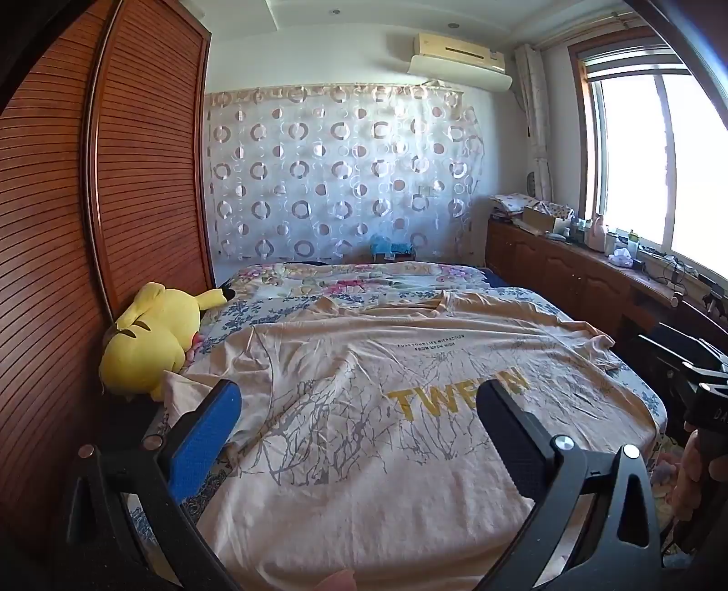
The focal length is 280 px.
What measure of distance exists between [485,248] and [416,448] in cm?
229.3

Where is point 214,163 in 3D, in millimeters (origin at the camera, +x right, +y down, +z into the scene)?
(-1072, -1071, 1720)

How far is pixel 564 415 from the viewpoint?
226 mm

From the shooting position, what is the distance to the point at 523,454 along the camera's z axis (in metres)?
0.064

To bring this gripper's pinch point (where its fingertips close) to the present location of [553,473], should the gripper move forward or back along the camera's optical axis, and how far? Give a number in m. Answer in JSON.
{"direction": "back", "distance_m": 0.080}

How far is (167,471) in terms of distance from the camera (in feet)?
0.171

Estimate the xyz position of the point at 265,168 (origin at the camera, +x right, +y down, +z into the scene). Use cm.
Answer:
(-67.2, -99.9, 180.0)

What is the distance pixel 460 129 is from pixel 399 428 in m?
2.255

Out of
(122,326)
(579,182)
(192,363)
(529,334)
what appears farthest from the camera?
(579,182)

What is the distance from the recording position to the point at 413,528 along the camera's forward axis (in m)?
0.151

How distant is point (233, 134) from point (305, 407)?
2141 mm

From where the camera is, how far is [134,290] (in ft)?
2.125

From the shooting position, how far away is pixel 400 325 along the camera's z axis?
0.417 metres

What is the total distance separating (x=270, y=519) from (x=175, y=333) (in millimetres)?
627

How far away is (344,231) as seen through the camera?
2.053 m

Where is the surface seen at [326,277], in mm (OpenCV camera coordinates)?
(-147, -131, 1318)

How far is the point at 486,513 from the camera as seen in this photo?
151 millimetres

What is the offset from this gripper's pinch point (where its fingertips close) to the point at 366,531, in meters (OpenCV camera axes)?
(0.007, 0.122, 0.019)

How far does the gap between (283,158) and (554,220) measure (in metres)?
1.917

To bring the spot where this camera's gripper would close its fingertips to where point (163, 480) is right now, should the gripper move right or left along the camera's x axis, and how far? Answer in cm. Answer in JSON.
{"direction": "left", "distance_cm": 4.7}

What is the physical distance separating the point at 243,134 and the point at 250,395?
207.6 centimetres

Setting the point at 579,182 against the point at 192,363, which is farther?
the point at 579,182

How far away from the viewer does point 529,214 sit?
164.3cm

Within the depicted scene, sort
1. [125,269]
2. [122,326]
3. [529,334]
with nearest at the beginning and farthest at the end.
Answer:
1. [529,334]
2. [122,326]
3. [125,269]

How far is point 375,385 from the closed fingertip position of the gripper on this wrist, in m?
0.178

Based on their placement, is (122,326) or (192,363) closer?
(192,363)

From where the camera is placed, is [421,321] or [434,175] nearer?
[421,321]
